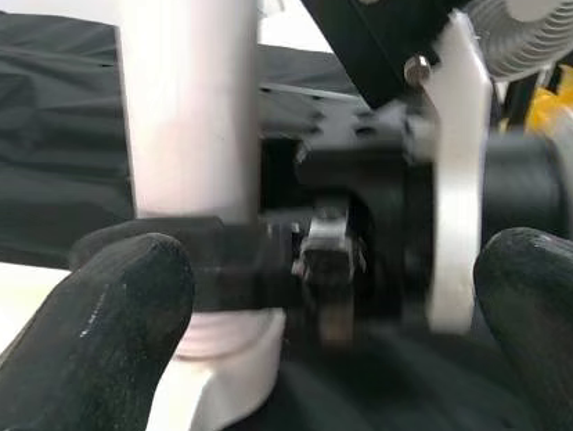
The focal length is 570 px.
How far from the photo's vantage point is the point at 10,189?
31.6 cm

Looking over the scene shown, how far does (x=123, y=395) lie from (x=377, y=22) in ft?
0.300

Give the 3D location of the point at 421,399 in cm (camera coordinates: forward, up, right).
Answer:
(20.2, -6.7, 4.9)

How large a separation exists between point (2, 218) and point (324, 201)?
0.214 m

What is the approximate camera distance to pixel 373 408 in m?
0.198

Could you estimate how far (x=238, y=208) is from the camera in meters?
0.174

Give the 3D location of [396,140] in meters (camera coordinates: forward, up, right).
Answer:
(0.147, 0.019, 0.029)

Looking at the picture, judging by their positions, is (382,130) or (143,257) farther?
(382,130)

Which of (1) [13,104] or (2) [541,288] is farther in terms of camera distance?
(1) [13,104]

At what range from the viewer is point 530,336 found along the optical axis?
0.268 ft

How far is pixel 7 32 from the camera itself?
0.556 meters

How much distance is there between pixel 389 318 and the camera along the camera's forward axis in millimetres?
153

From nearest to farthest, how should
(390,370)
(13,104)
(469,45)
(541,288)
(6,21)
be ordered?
1. (541,288)
2. (469,45)
3. (390,370)
4. (13,104)
5. (6,21)

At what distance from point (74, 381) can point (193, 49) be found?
0.112 metres

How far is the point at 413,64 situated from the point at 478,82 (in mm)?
15

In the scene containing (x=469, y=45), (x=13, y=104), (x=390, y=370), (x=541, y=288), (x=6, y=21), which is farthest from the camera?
(x=6, y=21)

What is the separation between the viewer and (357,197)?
0.149 metres

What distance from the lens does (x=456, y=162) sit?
128mm

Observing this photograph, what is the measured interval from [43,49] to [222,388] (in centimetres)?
45.1

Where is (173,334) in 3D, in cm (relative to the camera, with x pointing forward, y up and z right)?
(9.0, -1.9, -1.8)

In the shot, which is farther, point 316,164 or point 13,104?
point 13,104

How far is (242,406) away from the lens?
19.5cm
